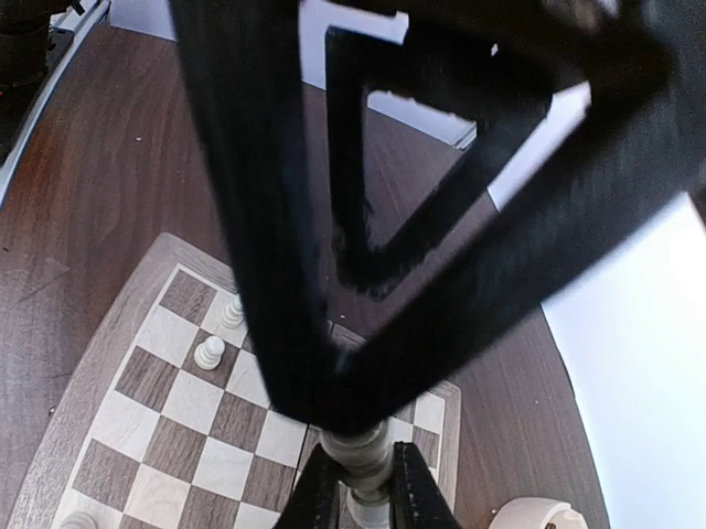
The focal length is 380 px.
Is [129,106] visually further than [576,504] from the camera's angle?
No

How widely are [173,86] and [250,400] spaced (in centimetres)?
33.6

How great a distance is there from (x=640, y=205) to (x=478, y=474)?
1.205 ft

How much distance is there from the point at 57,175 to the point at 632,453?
79.5cm

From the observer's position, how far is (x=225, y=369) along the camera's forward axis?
0.214 meters

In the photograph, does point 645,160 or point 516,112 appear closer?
point 645,160

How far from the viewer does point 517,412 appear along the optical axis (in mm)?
400

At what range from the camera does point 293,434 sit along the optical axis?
8.50 inches

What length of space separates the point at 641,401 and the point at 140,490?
2.084ft

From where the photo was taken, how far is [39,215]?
0.200 metres

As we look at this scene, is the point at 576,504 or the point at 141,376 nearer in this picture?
the point at 141,376

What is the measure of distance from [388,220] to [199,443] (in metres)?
0.325

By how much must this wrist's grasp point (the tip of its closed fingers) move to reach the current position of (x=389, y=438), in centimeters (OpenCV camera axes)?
(0.5, -1.5, -1.6)

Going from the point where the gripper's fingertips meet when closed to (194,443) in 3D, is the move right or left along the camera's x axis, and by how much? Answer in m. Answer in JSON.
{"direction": "left", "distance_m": 0.093}

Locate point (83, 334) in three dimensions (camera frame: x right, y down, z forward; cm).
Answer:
(-17.3, 4.6, 18.8)

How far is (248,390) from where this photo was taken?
215 mm

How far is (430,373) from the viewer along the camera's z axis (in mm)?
43

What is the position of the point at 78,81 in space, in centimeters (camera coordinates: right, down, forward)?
(-27.8, -18.0, 27.0)

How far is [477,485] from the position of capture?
0.307 meters

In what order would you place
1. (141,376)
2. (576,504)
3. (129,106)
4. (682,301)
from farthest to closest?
1. (682,301)
2. (576,504)
3. (129,106)
4. (141,376)

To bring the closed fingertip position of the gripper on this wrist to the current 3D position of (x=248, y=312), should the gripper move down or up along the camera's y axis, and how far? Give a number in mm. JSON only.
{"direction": "up", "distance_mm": 48}

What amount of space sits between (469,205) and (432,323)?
0.068m

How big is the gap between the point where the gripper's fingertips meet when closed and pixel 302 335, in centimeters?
6.6

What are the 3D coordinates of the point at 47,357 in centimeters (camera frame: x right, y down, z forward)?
(-18.7, 5.8, 16.7)

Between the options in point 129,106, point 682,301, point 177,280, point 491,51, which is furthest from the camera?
point 682,301

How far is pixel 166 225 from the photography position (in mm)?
265

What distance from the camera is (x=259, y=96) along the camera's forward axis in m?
0.033
